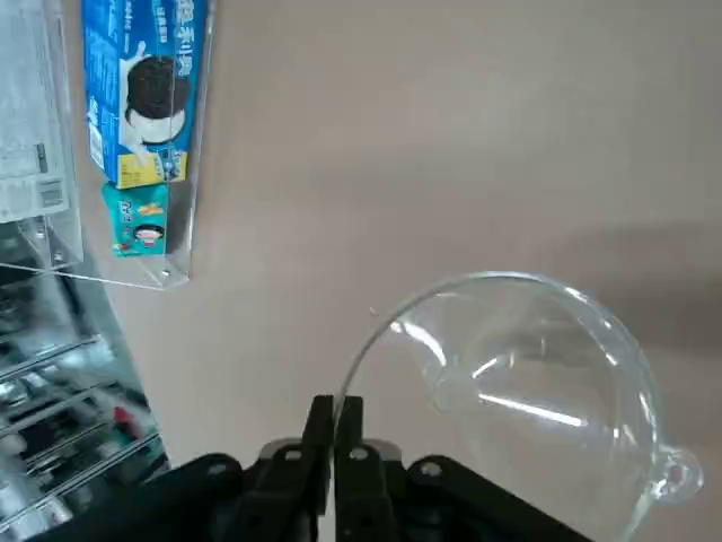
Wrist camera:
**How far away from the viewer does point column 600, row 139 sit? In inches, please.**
7.9 inches.

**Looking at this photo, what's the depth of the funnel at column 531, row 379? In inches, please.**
9.0 inches.

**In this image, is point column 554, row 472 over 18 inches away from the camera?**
No.

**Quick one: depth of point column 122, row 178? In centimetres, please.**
37.1 centimetres.

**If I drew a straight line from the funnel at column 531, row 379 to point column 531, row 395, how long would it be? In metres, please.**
0.009 metres.

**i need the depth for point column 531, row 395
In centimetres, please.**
23.0 centimetres.

